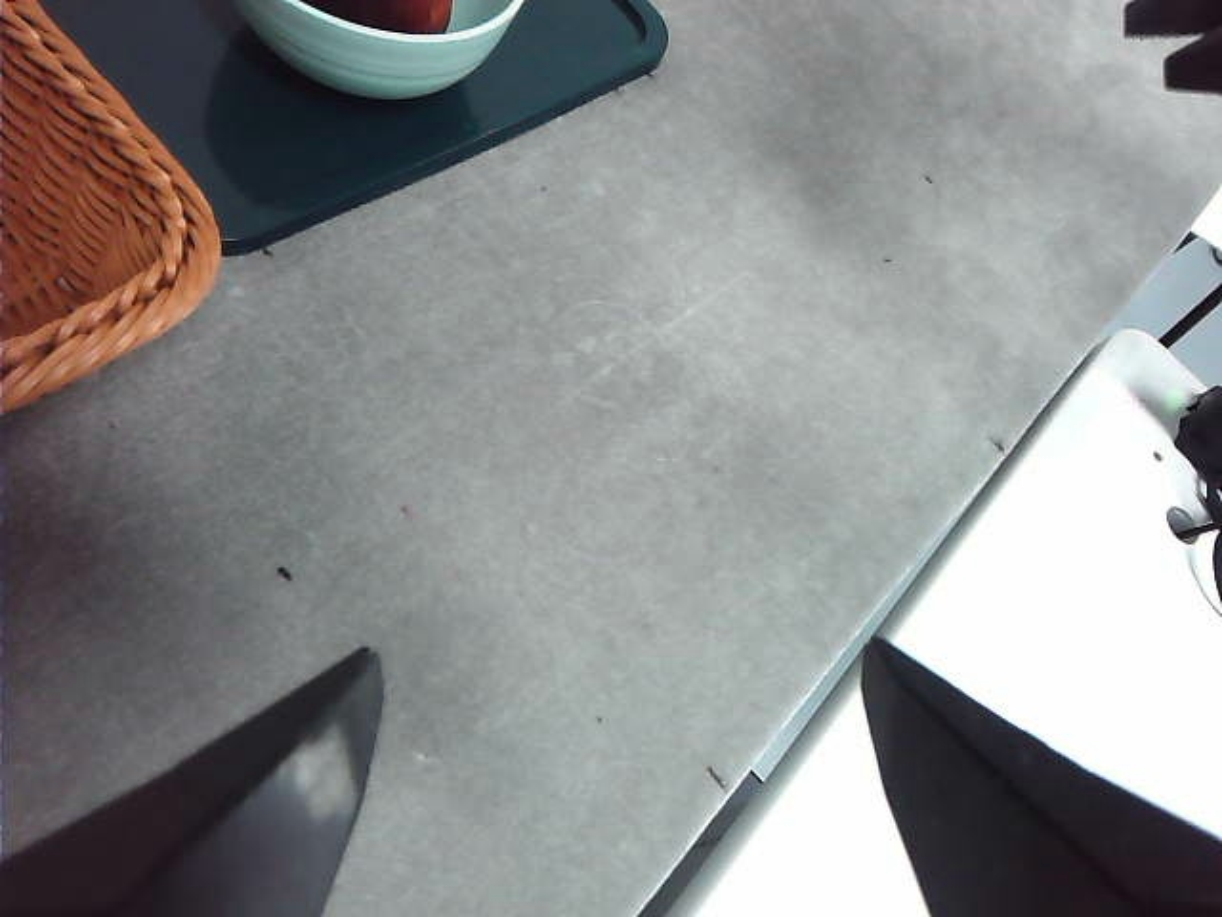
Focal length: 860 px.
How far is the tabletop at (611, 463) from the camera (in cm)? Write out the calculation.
Actual size ≈ 26.0 cm
Edges: (412, 186), (800, 726)
Size in the image = √((800 − 412)² + (726 − 186)²) = 665 px
Depth = focal length × actual size / size in the image = 860 × 26.0 / 665 = 33.6 cm
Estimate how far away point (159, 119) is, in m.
0.321
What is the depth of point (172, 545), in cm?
26.8
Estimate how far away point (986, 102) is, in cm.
52.9
